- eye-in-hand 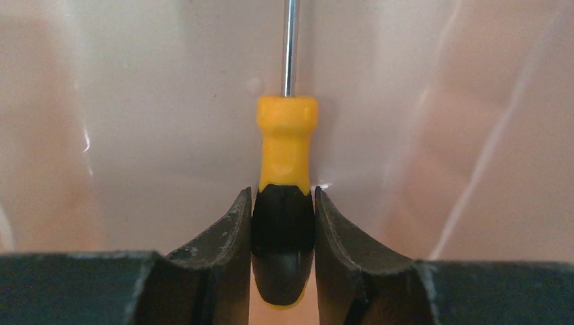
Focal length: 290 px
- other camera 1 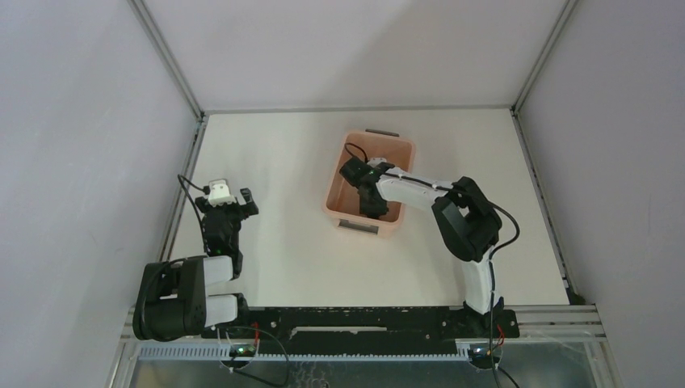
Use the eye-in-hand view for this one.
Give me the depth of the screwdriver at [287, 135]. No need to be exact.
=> Approximately 13 cm.
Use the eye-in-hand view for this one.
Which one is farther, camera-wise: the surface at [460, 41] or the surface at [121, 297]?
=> The surface at [460, 41].
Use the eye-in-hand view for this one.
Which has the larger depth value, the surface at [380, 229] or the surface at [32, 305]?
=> The surface at [380, 229].
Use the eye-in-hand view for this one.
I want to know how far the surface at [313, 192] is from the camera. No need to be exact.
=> Approximately 16 cm.
